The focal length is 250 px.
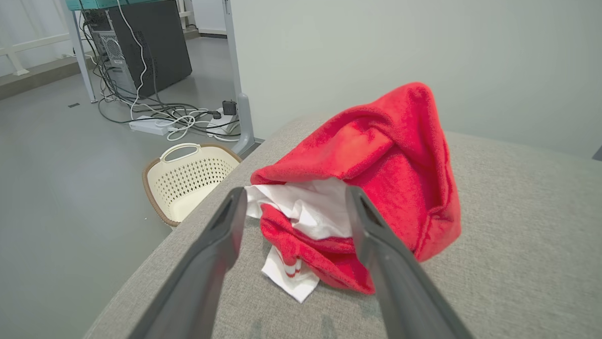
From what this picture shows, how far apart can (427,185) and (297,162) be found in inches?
3.07

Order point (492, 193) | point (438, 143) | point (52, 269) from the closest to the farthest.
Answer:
point (438, 143) → point (492, 193) → point (52, 269)

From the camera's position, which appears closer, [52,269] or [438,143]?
[438,143]

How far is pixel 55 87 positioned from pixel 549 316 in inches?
93.90

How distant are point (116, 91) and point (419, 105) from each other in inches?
60.12

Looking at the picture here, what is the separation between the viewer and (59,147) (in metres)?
0.988

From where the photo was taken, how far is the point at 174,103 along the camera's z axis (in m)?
1.255

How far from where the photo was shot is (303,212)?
158mm

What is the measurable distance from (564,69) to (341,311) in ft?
2.233

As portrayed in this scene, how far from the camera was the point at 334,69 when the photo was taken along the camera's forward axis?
25.83 inches

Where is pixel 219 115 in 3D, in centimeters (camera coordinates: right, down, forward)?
(-36.6, -24.0, 110.9)

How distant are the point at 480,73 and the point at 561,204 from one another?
1.393ft

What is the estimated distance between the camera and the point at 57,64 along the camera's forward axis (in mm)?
1534

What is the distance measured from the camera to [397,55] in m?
0.584

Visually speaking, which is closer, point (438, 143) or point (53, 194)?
point (438, 143)

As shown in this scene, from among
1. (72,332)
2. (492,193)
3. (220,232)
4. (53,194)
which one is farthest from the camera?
(53,194)

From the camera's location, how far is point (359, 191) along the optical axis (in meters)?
0.098

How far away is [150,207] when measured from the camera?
28.45 inches

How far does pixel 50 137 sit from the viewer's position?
3.461 feet

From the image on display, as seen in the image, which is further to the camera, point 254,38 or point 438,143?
point 254,38

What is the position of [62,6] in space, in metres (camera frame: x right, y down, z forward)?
(-0.994, -0.682, 0.974)

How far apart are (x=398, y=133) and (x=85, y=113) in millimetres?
1626

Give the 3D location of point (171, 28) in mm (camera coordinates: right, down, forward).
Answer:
(-681, -741, 1287)
